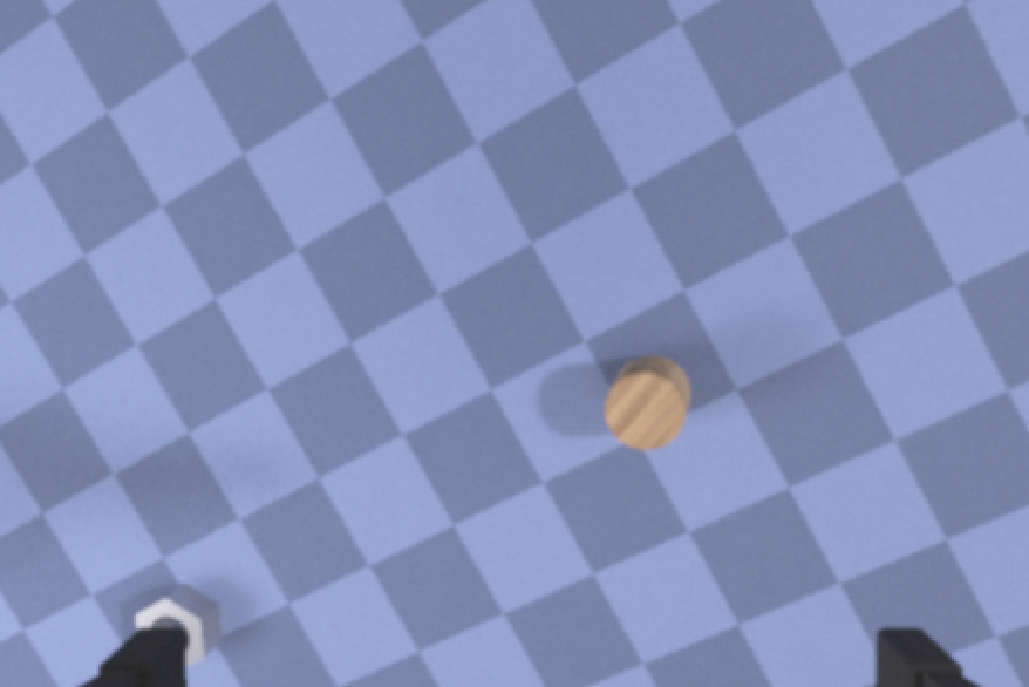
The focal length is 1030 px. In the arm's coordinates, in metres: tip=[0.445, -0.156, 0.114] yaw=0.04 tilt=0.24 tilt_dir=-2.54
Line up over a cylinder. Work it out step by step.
Cylinder: at (648, 402)
Where the gripper would land: (635, 414)
Offset right in the image ≈ 0.004 m
Offset up in the image ≈ 0.005 m
Image right, in the arm's axes = (cos(yaw), sin(yaw)) = (cos(0.04), sin(0.04)) = (0.999, 0.040)
Image up, in the arm's axes = (-sin(yaw), cos(yaw)) = (-0.040, 0.999)
Move = offset right × image right + offset up × image up = 0.004 × (0.999, 0.040) + 0.005 × (-0.040, 0.999) = (0.004, 0.005) m
Target = tip + move = (0.445, -0.156) + (0.004, 0.005) = (0.449, -0.151) m
Distance to move = √(0.004² + 0.005²) = 0.006 m
Lined up already (within 0.02 m)? 0.006 < 0.02, so yes
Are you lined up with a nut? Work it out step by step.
Nut: at (191, 615)
Where the gripper would land: (635, 414)
Offset right in the image ≈ -0.159 m
Offset up in the image ≈ -0.086 m
Image right, in the arm's axes = (cos(yaw), sin(yaw)) = (cos(0.04), sin(0.04)) = (0.999, 0.040)
Image up, in the arm's axes = (-sin(yaw), cos(yaw)) = (-0.040, 0.999)
Move = offset right × image right + offset up × image up = -0.159 × (0.999, 0.040) + (-0.086) × (-0.040, 0.999) = (-0.155, -0.092) m
Target = tip + move = (0.445, -0.156) + (-0.155, -0.092) = (0.290, -0.248) m
Distance to move = √((-0.155)² + (-0.092)²) = 0.180 m
Lined up (within 0.02 m)? 0.180 ≥ 0.02, so no
